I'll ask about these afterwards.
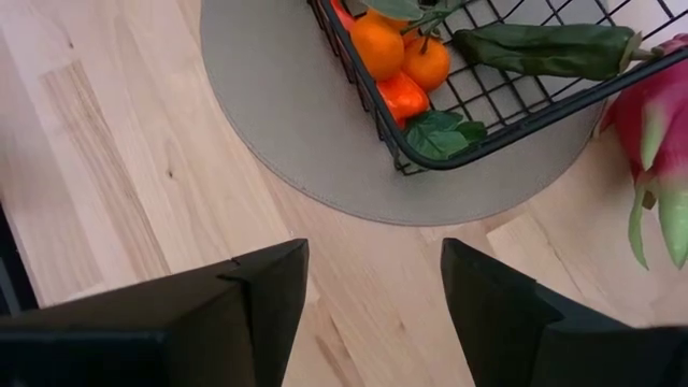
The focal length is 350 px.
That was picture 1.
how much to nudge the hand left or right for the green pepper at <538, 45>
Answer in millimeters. 142 mm right.
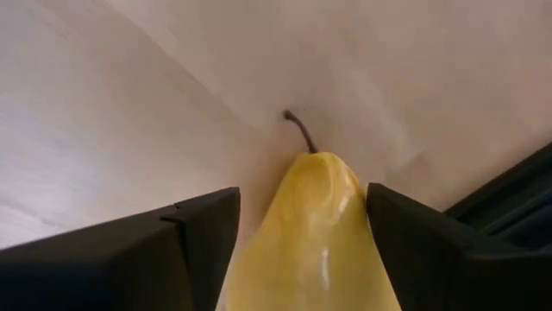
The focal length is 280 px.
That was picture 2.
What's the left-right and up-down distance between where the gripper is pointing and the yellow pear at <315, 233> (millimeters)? Needs 5 mm right and 7 mm down to point at the yellow pear at <315, 233>.
